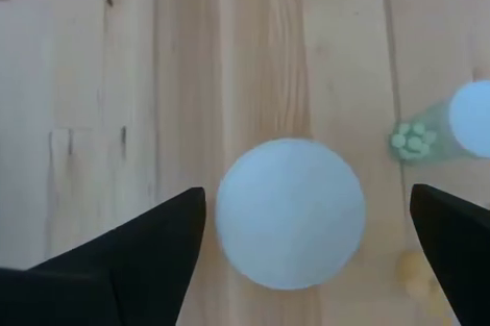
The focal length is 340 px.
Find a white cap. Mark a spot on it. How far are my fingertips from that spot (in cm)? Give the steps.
Where the fingertips would meet: at (306, 201), depth ≈ 11.0 cm
White cap: at (486, 113), depth ≈ 11.4 cm
Forward = object depth − fingertip depth = 11.4 − 11.0 = 0.4 cm
Right of the fingertips ≈ 6.2 cm
Down from the fingertips ≈ -2.9 cm
Total distance = √(forward² + right² + down²) = √(0.4² + 6.2² + (-2.9)²) = 6.9 cm
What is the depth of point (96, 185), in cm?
16.9
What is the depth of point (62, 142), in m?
0.17
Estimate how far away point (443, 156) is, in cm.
13.1
